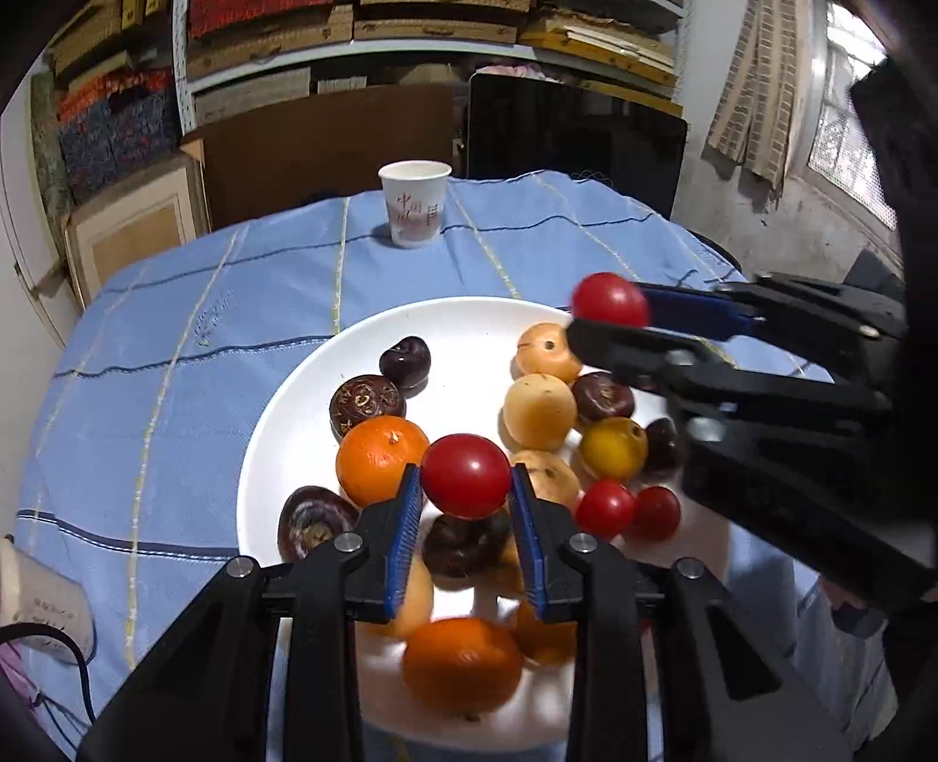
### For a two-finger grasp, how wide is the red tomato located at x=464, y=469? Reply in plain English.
The red tomato located at x=464, y=469: about 0.029 m.

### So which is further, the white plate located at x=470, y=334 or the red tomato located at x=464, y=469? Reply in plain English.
The white plate is the farther one.

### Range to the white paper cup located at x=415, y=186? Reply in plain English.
I'd say 0.302 m.

